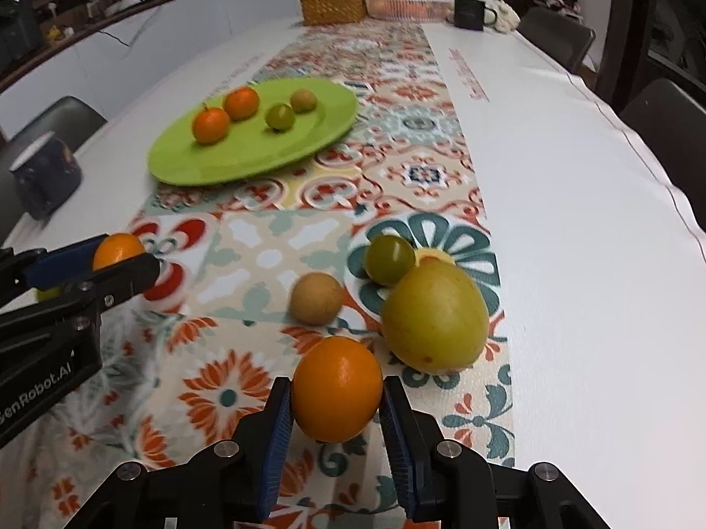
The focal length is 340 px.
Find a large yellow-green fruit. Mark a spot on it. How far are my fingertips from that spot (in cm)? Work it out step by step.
Where the fingertips would meet: pixel (339, 388), depth ≈ 12.9 cm
Large yellow-green fruit: pixel (435, 313), depth ≈ 12.6 cm
Ahead = object depth - fingertip depth = 12.6 - 12.9 = -0.3 cm
Right of the fingertips ≈ 3.7 cm
Down from the fingertips ≈ -3.0 cm
Total distance = sqrt(ahead^2 + right^2 + down^2) = sqrt((-0.3)^2 + 3.7^2 + (-3.0)^2) = 4.8 cm
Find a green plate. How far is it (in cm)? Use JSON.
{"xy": [251, 149], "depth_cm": 28.3}
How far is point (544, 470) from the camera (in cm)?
6.3
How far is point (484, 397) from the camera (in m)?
0.146
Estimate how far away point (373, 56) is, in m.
0.449
